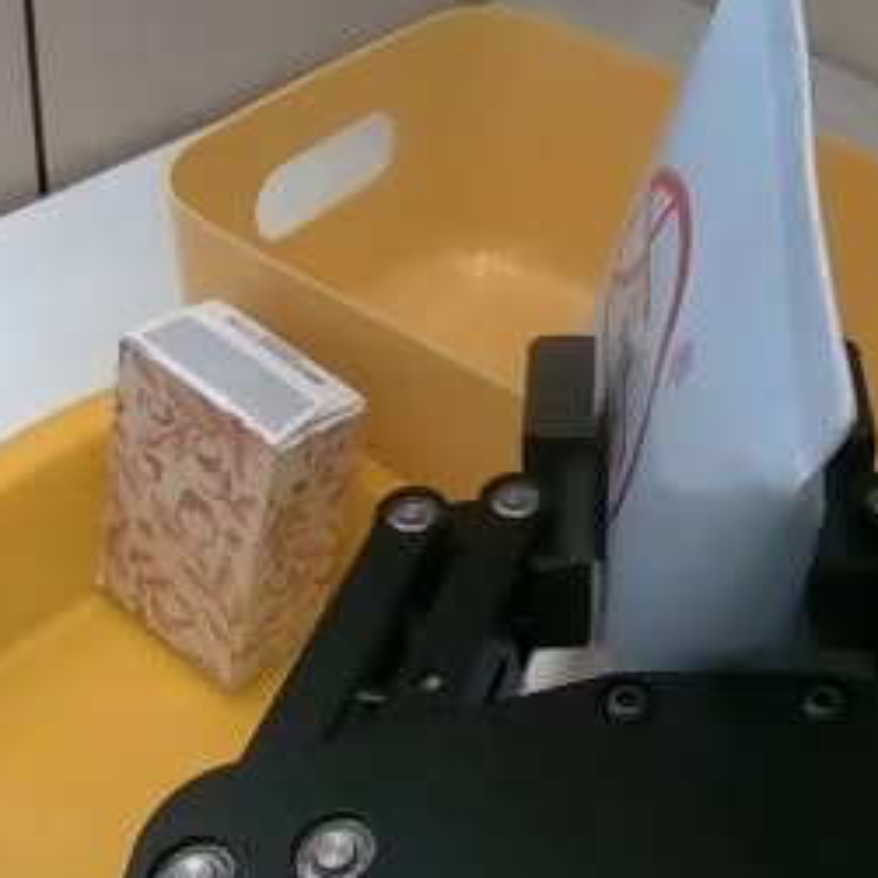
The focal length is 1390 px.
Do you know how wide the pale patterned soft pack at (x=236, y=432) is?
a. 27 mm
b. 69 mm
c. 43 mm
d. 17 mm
b.
